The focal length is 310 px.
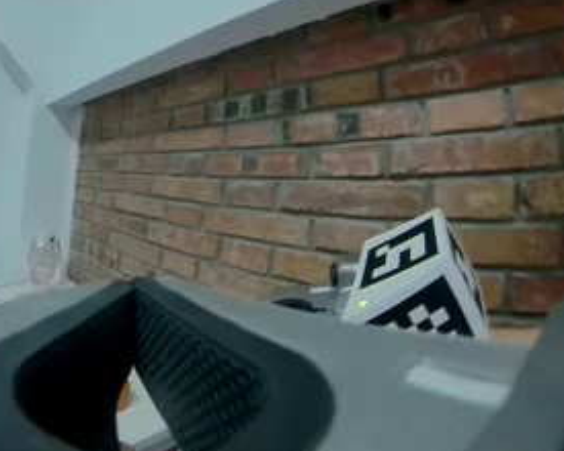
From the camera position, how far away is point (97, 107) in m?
0.911

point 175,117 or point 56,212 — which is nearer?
point 175,117

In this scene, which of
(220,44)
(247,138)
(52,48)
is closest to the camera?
(220,44)

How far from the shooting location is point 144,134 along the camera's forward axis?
0.771 m

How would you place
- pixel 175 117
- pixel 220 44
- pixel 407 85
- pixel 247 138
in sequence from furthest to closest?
pixel 175 117 > pixel 247 138 > pixel 220 44 > pixel 407 85

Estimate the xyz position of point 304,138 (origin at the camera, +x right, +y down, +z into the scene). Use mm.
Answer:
(44, -149, 557)

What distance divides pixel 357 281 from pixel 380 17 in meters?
0.459

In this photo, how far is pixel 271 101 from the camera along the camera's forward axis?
58.0 cm

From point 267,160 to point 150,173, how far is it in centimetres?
35.4

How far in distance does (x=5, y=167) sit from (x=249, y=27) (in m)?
1.051

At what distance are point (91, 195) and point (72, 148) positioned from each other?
23.9 cm

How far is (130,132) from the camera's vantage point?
2.639ft

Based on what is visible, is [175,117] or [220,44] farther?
[175,117]

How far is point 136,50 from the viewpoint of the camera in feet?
1.819

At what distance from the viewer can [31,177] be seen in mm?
836

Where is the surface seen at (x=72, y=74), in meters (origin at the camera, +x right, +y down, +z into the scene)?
(-0.612, -0.451, 0.714)

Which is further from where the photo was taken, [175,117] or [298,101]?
[175,117]

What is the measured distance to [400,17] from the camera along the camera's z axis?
458mm

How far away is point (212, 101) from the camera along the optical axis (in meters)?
0.650

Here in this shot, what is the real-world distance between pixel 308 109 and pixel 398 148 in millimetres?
165

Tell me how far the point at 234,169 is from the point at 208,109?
0.159 meters

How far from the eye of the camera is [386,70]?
48.3 centimetres

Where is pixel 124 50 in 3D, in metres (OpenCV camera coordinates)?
(-0.342, -0.406, 0.575)
